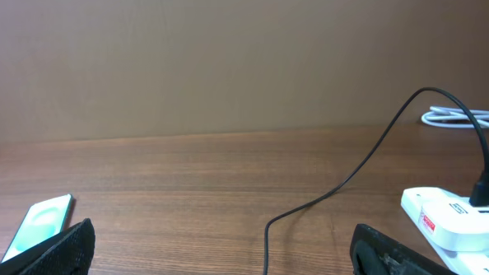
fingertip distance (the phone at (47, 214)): 43.5 cm.
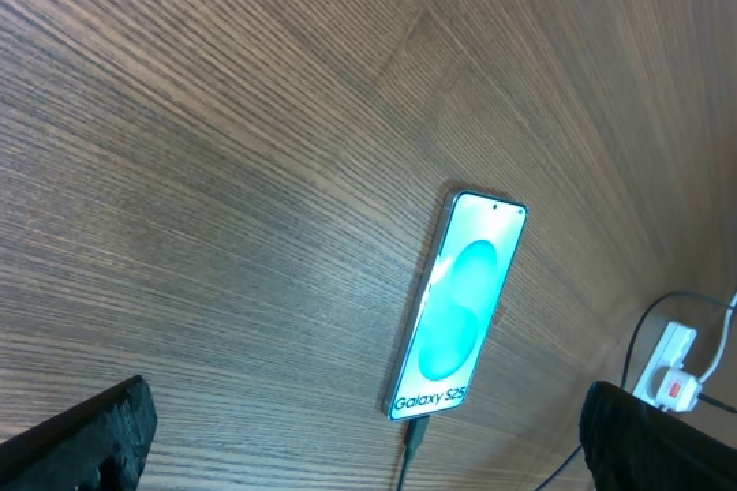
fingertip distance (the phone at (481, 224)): 17.9 cm.
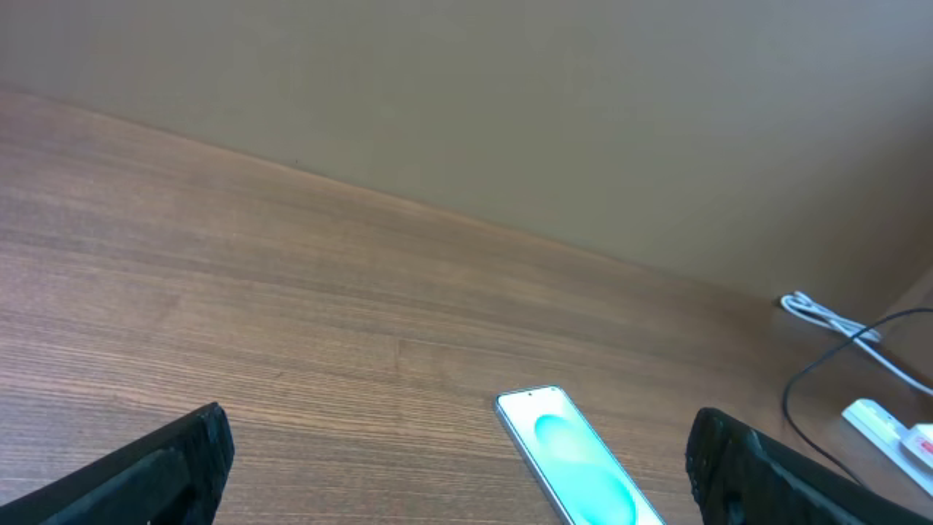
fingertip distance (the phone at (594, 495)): 26.7 cm.
